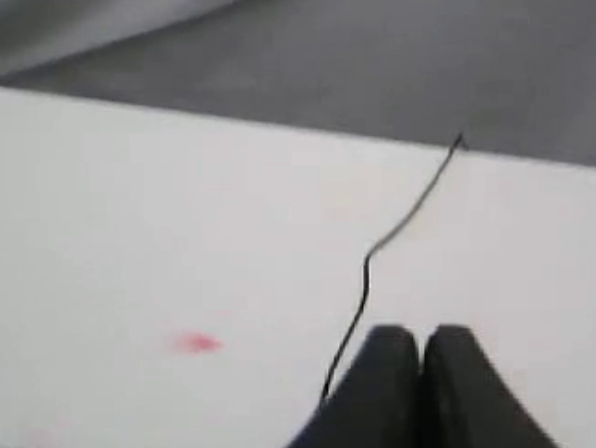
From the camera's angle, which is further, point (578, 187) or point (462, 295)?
point (578, 187)

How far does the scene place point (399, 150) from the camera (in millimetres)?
719

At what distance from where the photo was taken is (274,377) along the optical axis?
0.478m

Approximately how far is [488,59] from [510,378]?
0.855 metres

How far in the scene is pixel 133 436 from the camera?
0.444 metres

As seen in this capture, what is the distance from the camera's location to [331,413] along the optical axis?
9.0 centimetres

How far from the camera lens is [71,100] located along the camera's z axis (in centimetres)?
81.1

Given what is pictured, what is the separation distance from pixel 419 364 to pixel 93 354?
413 millimetres

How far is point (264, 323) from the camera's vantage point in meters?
0.519

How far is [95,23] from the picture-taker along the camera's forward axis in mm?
1337

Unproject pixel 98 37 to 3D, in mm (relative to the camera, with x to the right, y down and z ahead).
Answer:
(-284, -269, 1348)

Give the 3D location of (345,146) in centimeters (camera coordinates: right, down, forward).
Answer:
(3.8, -6.2, 72.8)

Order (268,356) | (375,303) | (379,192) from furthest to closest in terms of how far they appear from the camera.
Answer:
(379,192) > (375,303) > (268,356)

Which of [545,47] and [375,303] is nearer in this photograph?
[375,303]

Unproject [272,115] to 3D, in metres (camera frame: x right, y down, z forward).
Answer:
(-0.038, -0.162, 1.358)

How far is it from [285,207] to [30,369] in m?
0.214

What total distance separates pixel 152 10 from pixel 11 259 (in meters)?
0.801

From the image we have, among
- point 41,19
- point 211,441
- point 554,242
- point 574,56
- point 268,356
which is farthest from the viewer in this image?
point 41,19

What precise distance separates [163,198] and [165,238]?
0.187 ft

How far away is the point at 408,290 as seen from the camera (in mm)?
552

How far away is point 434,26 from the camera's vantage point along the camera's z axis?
1.247 metres

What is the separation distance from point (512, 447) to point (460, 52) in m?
1.223
